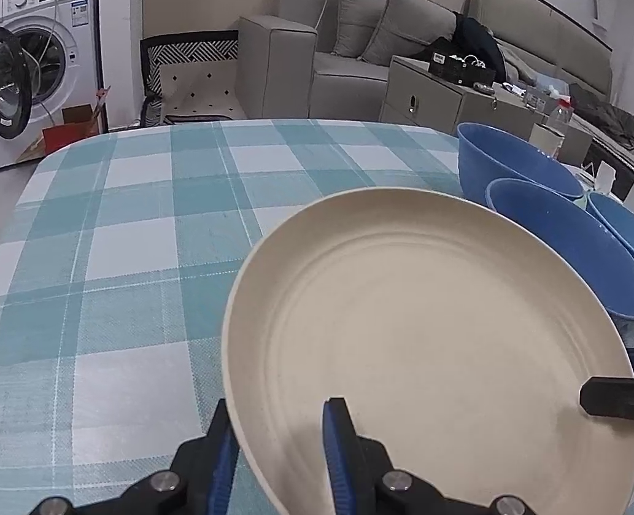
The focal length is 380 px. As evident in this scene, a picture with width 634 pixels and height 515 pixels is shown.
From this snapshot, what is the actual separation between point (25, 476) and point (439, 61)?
3.963 ft

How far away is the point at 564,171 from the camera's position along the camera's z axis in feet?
1.32

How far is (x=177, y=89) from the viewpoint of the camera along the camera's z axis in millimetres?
1889

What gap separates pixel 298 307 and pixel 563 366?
5.58 inches

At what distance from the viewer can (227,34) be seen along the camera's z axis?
5.805 ft

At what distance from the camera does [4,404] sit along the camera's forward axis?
0.524 feet

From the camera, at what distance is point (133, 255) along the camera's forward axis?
0.924 ft

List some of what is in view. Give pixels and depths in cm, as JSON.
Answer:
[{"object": "checked tablecloth", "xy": [116, 283], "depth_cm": 25.4}, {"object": "cream plate", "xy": [429, 345], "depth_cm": 16.0}]

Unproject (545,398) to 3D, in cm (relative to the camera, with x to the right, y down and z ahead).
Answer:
(11.1, 6.2, 14.6)

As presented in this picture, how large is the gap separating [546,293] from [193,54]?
2124 millimetres

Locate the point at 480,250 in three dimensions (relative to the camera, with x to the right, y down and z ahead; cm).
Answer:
(9.4, -0.6, 20.3)

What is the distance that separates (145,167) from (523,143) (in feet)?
1.59

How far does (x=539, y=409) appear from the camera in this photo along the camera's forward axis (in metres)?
0.14

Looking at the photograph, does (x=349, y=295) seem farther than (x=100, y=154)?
No

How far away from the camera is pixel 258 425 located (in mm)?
111

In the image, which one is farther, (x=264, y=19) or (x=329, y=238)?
(x=264, y=19)

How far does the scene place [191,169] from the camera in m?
0.41

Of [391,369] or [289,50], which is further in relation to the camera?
[289,50]
